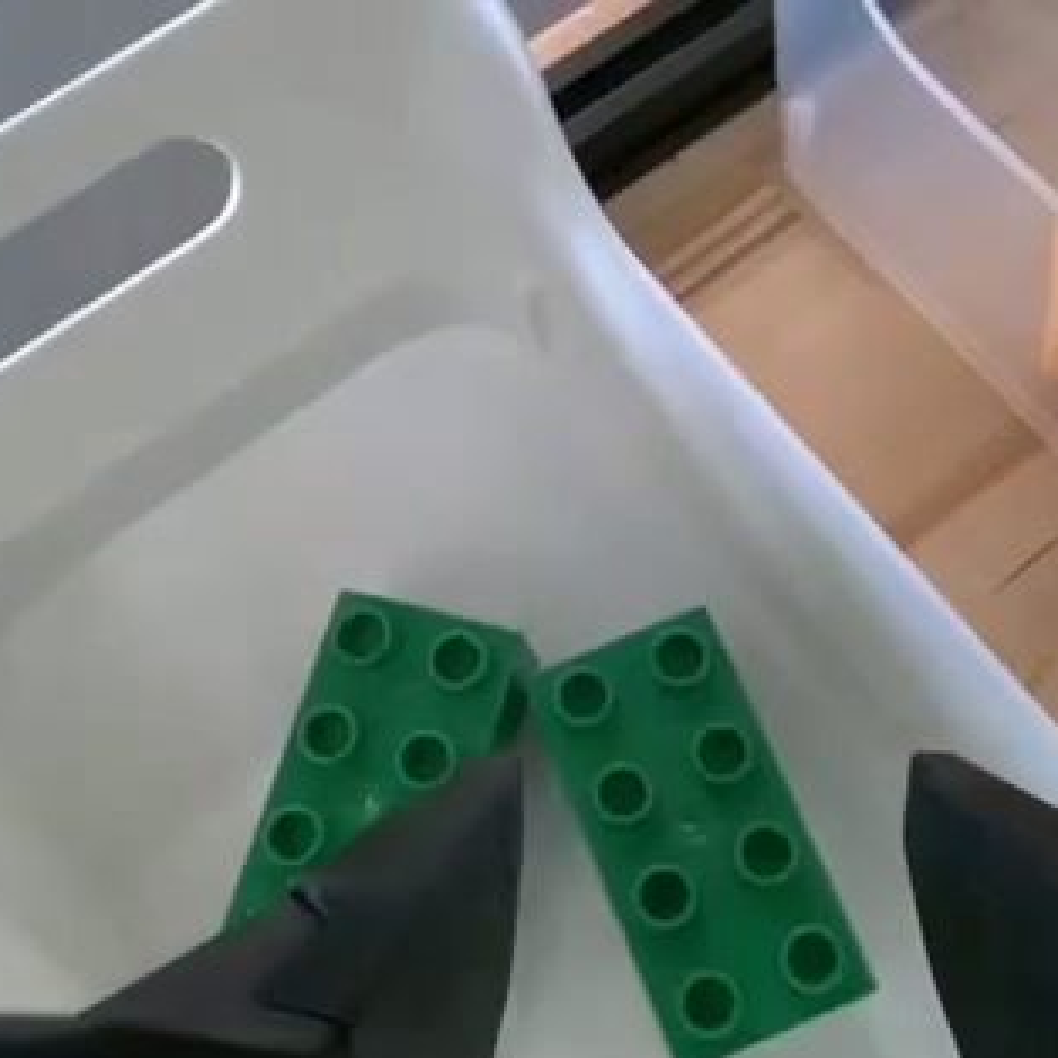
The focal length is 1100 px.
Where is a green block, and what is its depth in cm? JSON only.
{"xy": [728, 907], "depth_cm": 16.4}
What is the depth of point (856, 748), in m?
0.19
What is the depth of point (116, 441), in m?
0.19
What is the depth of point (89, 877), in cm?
18.8
